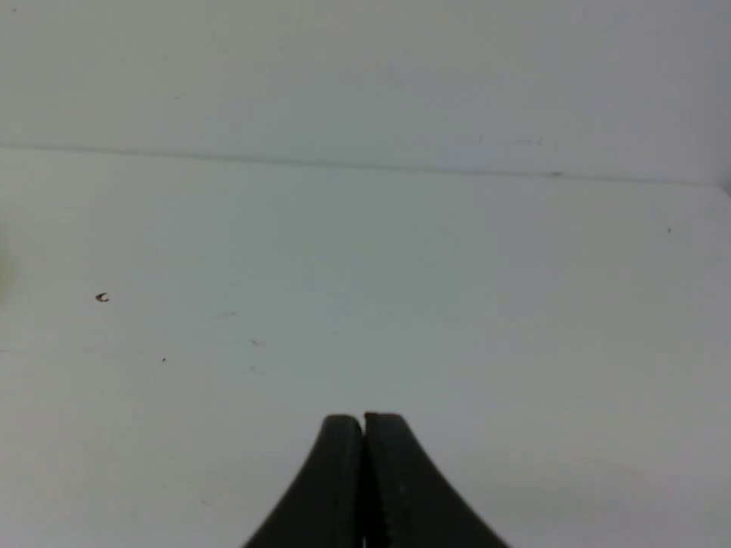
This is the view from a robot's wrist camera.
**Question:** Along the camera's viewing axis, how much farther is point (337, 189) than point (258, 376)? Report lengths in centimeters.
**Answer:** It's 19.2 cm farther away.

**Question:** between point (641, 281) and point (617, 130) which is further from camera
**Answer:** Point (617, 130) is the farther one.

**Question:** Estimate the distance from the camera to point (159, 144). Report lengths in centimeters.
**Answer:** I'd say 60.8 cm.

